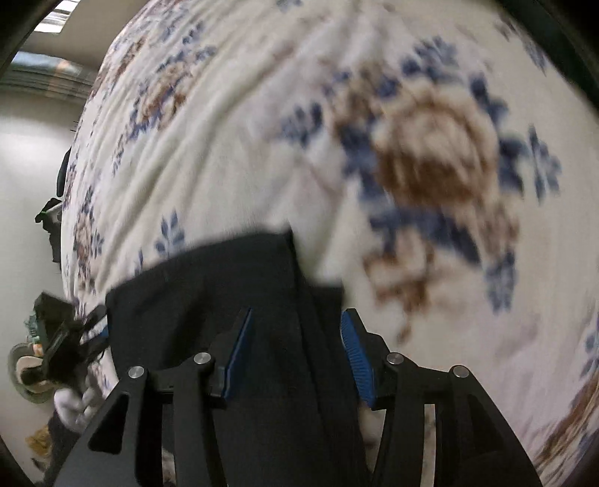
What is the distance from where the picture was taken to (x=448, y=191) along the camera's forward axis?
0.424 feet

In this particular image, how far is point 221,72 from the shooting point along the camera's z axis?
7.52 inches

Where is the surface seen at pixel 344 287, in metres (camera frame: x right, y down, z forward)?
(0.034, 0.027, 0.163)

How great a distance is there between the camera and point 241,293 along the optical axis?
0.179 meters

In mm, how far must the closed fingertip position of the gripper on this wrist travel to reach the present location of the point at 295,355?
52

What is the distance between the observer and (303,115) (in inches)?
6.59

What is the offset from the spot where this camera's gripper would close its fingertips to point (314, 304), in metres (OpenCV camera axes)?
(0.011, 0.004, 0.039)

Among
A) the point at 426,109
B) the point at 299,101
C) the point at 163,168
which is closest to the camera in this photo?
the point at 426,109

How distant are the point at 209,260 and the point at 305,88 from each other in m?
0.175

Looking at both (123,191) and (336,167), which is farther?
(123,191)

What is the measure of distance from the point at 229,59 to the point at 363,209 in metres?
0.231

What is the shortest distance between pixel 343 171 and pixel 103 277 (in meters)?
0.437

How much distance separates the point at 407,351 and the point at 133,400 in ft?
0.555

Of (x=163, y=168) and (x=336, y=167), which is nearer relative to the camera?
(x=336, y=167)

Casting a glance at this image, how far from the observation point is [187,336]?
18.8 cm

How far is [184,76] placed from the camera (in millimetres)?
214

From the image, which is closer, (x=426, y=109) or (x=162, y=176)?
(x=426, y=109)

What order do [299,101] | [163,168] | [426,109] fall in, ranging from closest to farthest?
1. [426,109]
2. [299,101]
3. [163,168]

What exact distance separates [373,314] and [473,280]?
79 mm

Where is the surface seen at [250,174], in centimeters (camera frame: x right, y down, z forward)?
(-4.2, -6.7, 18.9)

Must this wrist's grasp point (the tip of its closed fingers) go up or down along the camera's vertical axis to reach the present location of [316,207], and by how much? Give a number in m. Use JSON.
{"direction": "up", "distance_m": 0.069}

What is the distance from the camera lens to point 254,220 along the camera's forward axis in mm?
189

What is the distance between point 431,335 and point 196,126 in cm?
29.6

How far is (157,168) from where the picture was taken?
0.233m

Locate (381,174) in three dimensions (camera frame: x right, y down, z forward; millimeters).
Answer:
(59, -54, 149)

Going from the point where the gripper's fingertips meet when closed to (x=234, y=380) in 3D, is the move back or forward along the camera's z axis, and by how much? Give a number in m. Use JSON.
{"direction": "back", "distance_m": 0.057}

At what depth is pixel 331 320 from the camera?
0.541 ft
